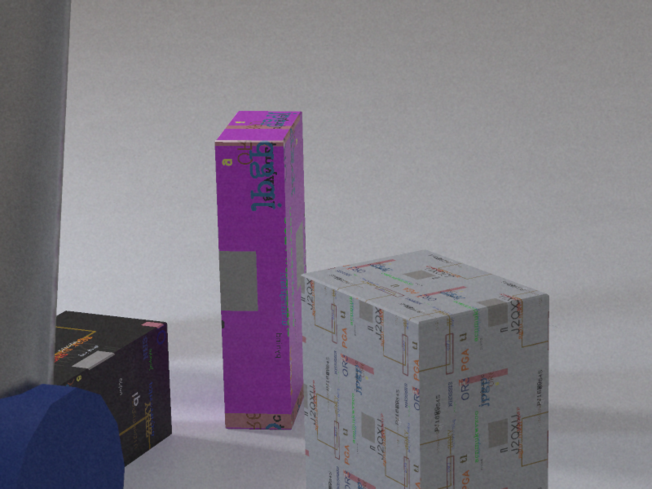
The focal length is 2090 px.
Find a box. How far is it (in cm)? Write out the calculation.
Position in the image: (262, 266)
Opposite edges: (258, 111), (266, 429)
Apparent span = sqrt((266 - 258)^2 + (429 - 111)^2) = 318 px
Physical span: about 18.5 cm
Depth = focal length * physical span / apparent span = 2090 * 18.5 / 318 = 121.6 cm
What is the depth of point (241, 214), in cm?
116.9
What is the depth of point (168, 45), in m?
2.46
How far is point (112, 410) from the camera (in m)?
1.13
